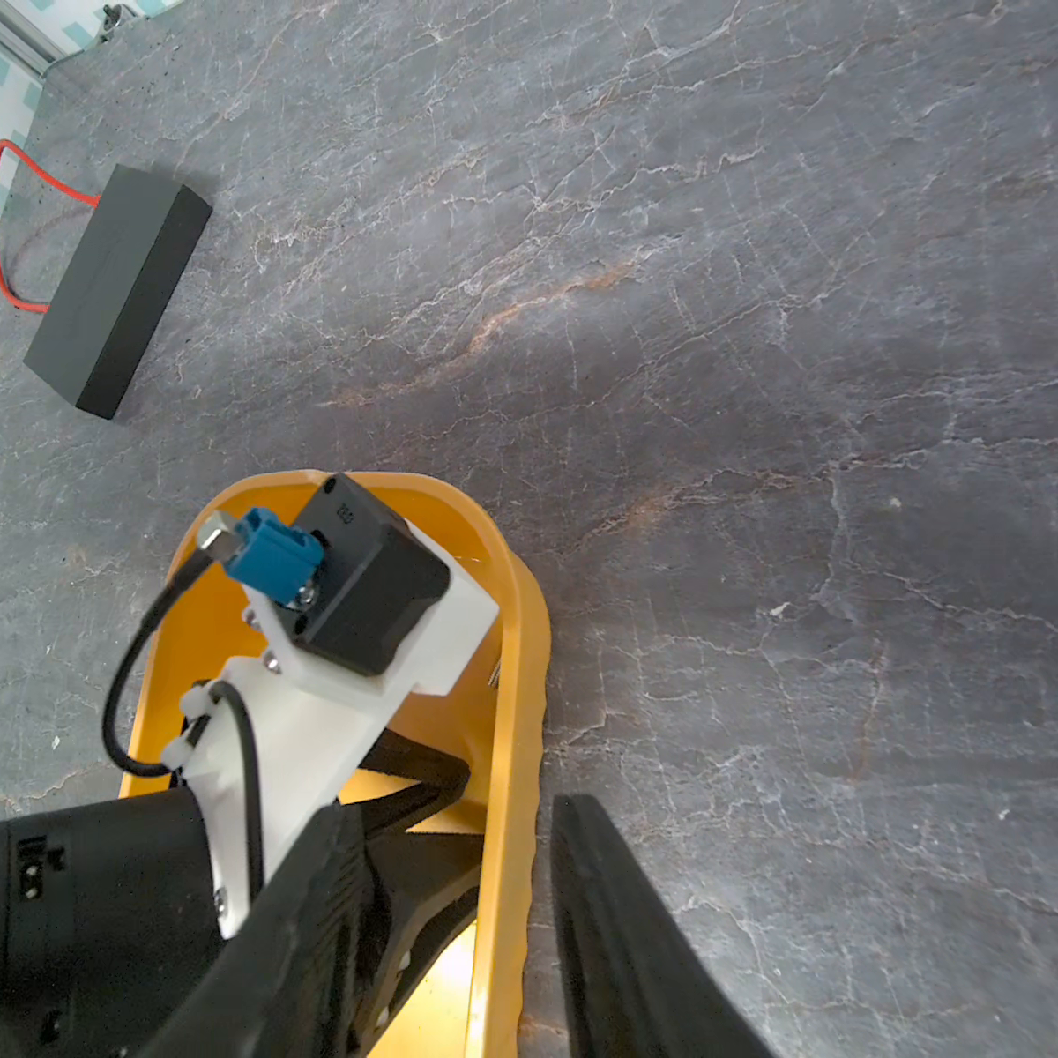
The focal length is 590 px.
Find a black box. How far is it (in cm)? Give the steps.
Position in the image: (147, 222)
Opposite edges: (63, 396), (168, 179)
Apparent span = sqrt((168 - 63)^2 + (396 - 179)^2) = 241 px
Actual span ≈ 15.9 cm
Depth = focal length * actual span / apparent span = 590 * 15.9 / 241 = 38.9 cm
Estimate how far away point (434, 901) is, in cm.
17.4
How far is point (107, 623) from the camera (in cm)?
37.6
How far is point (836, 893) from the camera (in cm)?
18.1
